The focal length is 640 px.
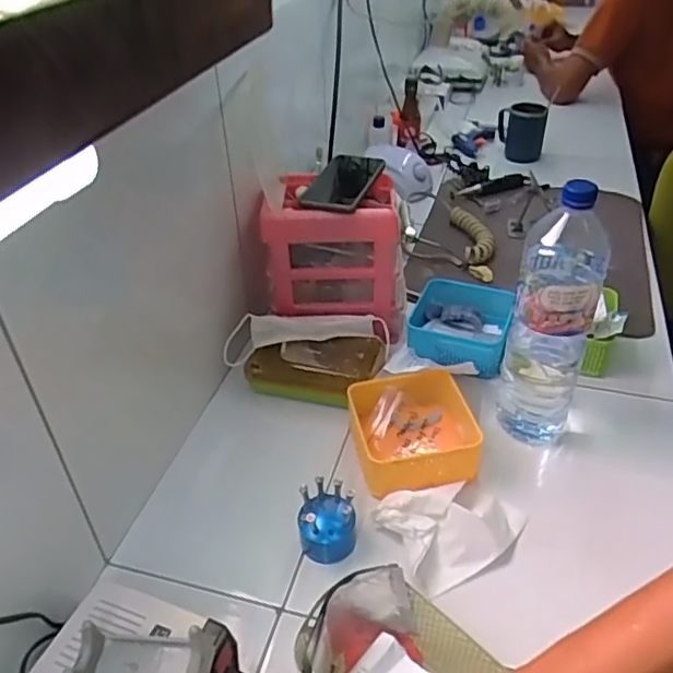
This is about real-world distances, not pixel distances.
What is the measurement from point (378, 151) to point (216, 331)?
63.8cm

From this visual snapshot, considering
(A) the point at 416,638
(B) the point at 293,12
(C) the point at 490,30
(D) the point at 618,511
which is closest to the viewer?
(A) the point at 416,638

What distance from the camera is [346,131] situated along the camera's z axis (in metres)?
1.436

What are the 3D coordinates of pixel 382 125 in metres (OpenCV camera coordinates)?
(0.106, -0.483, 1.450)

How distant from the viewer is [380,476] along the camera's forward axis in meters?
0.690

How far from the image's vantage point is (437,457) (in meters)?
0.686

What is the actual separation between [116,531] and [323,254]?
45.5 centimetres

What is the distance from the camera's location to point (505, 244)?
1.136 m

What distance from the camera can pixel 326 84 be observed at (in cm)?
115.1

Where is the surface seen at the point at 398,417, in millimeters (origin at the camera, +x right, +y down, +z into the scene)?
(75, 98, 768)

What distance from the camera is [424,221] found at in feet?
3.930

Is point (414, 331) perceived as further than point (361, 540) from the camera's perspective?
Yes

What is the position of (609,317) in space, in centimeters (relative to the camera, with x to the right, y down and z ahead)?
(36.5, -2.6, 85.0)

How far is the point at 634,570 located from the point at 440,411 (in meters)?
0.266

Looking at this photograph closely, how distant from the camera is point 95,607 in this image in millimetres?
524

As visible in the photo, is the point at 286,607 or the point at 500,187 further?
the point at 500,187

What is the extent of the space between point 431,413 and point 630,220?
78.2 cm

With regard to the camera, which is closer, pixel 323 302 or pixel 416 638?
pixel 416 638

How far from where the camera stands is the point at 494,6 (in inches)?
78.85

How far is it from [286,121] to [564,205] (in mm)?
801

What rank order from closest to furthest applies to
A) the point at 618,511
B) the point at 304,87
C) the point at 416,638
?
1. the point at 416,638
2. the point at 618,511
3. the point at 304,87

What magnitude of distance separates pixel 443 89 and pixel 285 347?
1.260 meters

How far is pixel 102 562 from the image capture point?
0.638 metres
